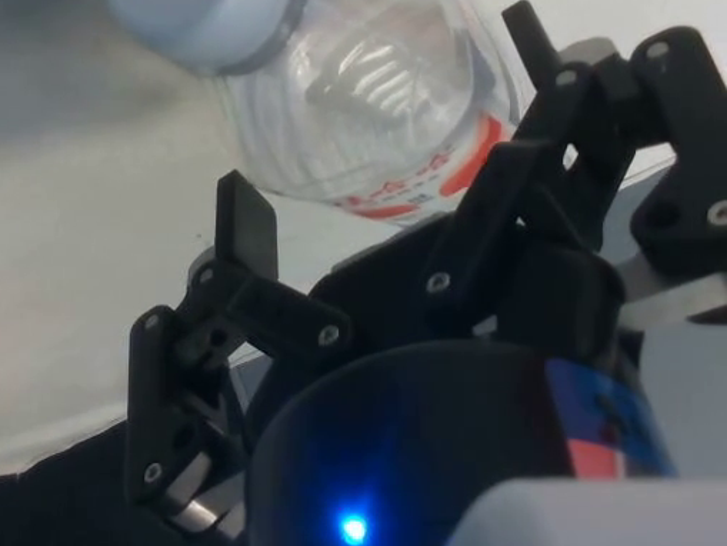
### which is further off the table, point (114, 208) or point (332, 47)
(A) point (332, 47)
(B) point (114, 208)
A

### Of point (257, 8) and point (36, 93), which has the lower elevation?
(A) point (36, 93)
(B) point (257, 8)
A

